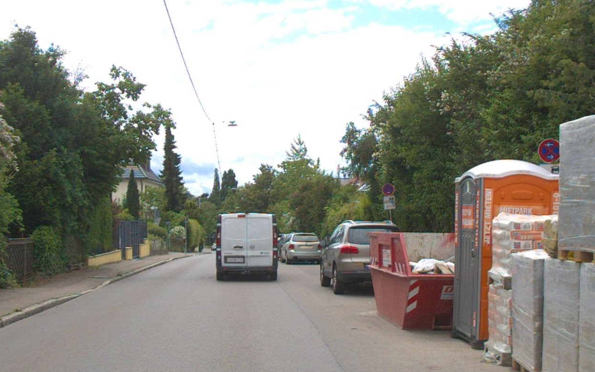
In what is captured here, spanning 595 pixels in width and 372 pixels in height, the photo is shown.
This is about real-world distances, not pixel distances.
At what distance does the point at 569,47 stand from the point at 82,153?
1939cm

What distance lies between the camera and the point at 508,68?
16598 millimetres

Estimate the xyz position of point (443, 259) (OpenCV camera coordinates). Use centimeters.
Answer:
(274, 132, 1450)

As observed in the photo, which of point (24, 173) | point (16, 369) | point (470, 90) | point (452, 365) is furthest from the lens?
point (24, 173)

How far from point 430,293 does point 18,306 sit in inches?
313

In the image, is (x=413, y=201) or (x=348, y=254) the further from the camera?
(x=413, y=201)

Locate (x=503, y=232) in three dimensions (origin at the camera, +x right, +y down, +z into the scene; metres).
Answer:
(2.44, 0.53, 9.21)

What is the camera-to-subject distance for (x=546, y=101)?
13.8 meters

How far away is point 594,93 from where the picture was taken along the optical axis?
13.5m

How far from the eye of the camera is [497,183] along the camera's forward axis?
9.97m

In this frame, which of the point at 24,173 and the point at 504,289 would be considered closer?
the point at 504,289

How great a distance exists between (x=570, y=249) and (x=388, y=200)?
20486mm

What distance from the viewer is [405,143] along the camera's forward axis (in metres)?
24.2

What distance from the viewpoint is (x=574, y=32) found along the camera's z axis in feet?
46.6

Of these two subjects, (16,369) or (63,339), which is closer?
(16,369)

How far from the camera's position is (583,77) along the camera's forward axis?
43.8ft

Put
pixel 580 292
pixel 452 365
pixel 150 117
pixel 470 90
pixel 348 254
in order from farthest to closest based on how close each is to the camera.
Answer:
pixel 150 117, pixel 470 90, pixel 348 254, pixel 452 365, pixel 580 292

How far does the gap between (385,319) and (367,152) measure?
62.2 feet

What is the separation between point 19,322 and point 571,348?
9.33 metres

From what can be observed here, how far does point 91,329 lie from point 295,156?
64.7 metres

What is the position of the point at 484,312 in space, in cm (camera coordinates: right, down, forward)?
(239, 155, 988)

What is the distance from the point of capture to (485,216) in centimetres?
996

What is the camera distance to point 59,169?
2303 centimetres
